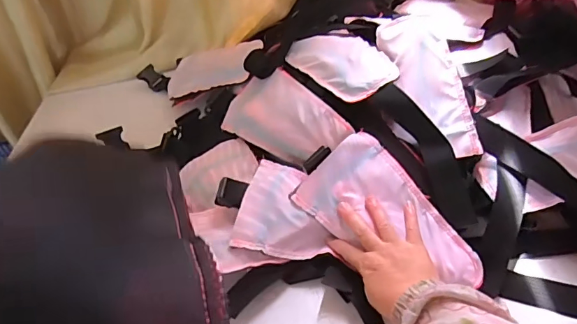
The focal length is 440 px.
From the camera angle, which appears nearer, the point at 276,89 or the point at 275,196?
the point at 275,196

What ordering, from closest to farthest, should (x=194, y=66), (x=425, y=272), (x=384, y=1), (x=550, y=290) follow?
1. (x=425, y=272)
2. (x=550, y=290)
3. (x=194, y=66)
4. (x=384, y=1)

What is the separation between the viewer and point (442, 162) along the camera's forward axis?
22.18 inches

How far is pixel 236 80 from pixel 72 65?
0.55 metres

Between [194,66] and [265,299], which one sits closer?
[265,299]

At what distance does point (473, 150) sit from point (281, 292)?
1.008 feet

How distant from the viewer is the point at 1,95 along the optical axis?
1.16 meters

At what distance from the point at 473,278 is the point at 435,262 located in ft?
0.16

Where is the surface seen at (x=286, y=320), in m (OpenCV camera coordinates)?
(-0.003, 0.194, 0.540)

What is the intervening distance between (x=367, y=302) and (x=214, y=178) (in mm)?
307

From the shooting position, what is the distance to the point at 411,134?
0.60 meters

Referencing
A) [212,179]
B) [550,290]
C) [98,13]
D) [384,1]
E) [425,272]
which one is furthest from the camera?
[98,13]

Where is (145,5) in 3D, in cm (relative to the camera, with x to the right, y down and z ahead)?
(-32.6, -35.8, 101.0)

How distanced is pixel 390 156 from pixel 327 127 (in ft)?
0.33

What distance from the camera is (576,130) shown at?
1.978 ft

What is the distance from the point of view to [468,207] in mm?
557

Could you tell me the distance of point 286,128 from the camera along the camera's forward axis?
2.217 feet

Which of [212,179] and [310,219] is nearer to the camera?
[310,219]

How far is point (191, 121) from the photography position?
79.3 cm

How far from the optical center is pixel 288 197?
1.966 ft

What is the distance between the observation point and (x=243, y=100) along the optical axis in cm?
74.8

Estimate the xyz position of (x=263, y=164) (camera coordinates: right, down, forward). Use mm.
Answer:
(-36, 4, 646)

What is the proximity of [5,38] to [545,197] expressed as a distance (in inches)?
50.66
